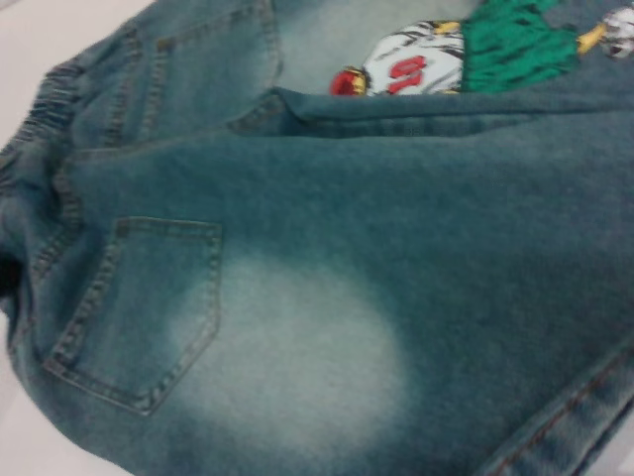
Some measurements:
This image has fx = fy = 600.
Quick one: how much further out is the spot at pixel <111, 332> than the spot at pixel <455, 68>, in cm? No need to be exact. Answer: 7cm.
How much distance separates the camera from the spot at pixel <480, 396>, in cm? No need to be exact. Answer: 23cm.
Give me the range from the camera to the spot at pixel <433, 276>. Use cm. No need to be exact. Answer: 26cm.
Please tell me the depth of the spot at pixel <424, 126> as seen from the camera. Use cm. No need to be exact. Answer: 29cm.
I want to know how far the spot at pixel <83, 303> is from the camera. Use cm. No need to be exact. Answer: 39cm.
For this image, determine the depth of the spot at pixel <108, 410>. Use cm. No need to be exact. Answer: 35cm.
